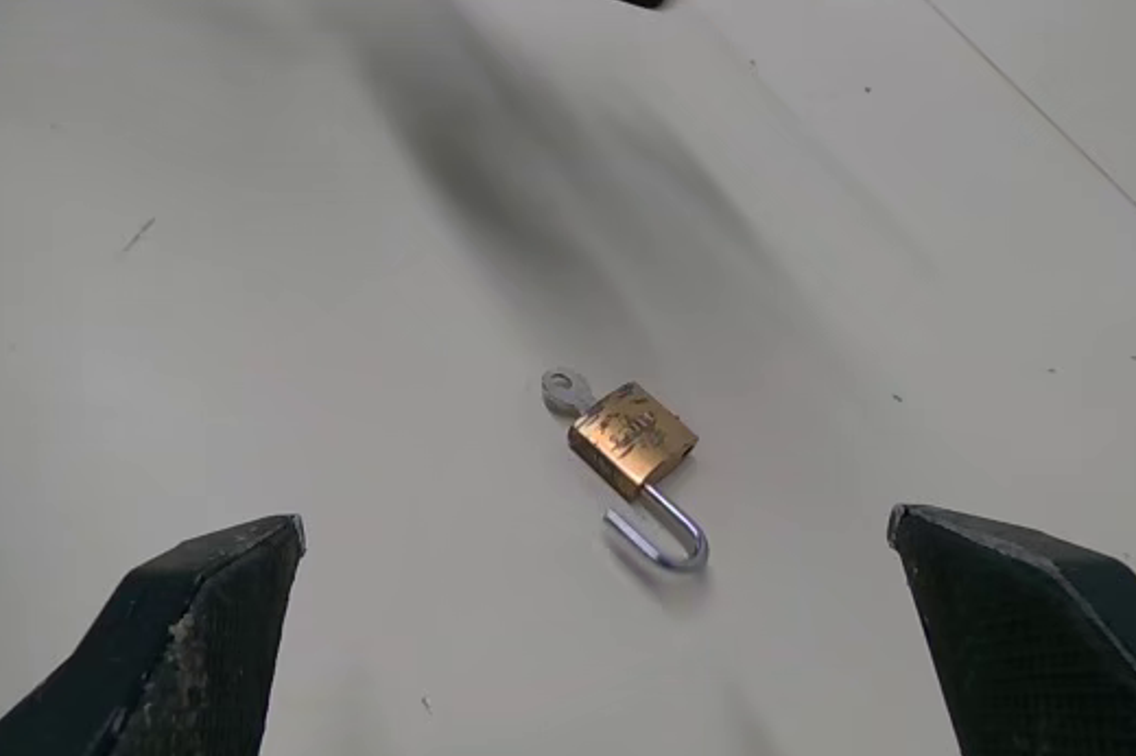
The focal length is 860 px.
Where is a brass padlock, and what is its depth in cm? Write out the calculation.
Pixel: (625, 433)
Edge pixels: (607, 393), (695, 569)
Apparent size = sqrt((695 - 607)**2 + (569 - 393)**2) = 197 px
True size ~ 4.9 cm
Distance = focal length * true size / apparent size = 860 * 4.9 / 197 = 21.4 cm
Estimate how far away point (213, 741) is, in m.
0.07
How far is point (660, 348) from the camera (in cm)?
23.7
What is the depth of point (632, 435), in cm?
21.2
